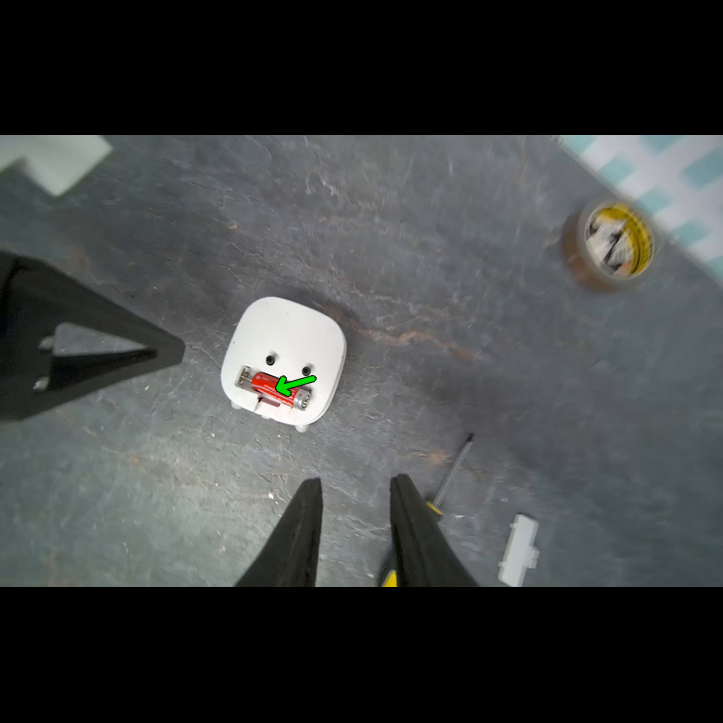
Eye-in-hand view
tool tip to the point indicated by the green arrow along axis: 4 inches
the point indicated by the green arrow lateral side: Left
